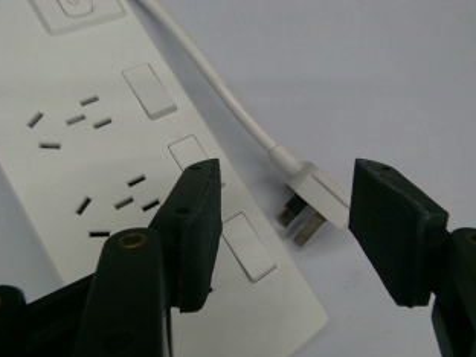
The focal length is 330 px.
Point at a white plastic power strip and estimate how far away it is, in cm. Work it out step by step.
Position in the image: (92, 124)
Edge pixels: (37, 230), (203, 122)
Span in the image = sqrt((203 - 37)^2 + (230 - 122)^2) = 198 px
True span ≈ 8.4 cm
Depth = focal length * true span / span in the image = 330 * 8.4 / 198 = 14.0 cm
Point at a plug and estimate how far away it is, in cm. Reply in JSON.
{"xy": [319, 192], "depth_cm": 15.7}
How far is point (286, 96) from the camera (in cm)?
20.8
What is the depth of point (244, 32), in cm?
21.6
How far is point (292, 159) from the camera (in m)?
0.169
